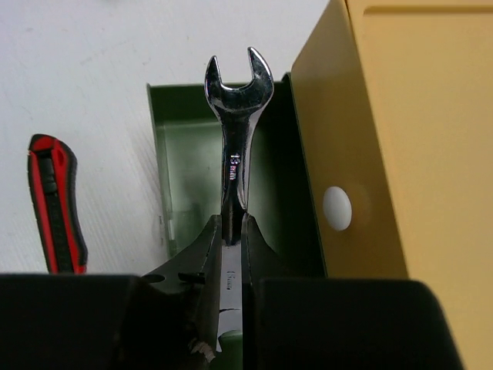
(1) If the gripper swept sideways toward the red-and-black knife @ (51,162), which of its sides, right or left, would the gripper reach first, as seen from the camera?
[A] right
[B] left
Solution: A
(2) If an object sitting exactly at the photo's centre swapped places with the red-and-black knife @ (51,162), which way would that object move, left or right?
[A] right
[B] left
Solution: B
